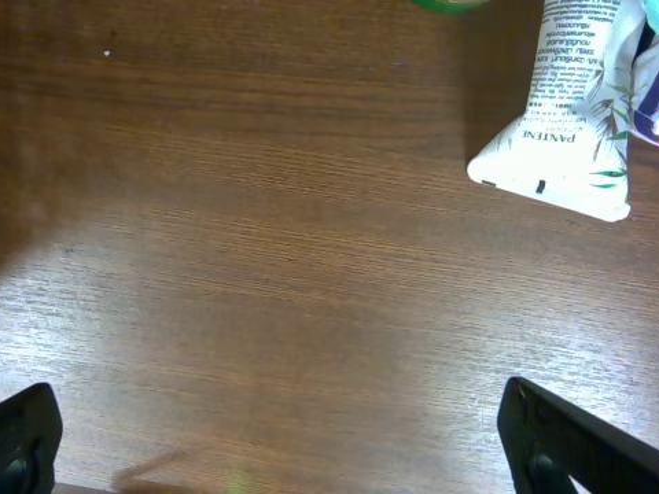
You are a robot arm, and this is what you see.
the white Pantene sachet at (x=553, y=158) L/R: right
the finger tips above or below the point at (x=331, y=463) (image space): above
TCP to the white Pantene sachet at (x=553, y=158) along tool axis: 13.1 cm
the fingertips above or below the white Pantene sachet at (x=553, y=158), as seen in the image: below
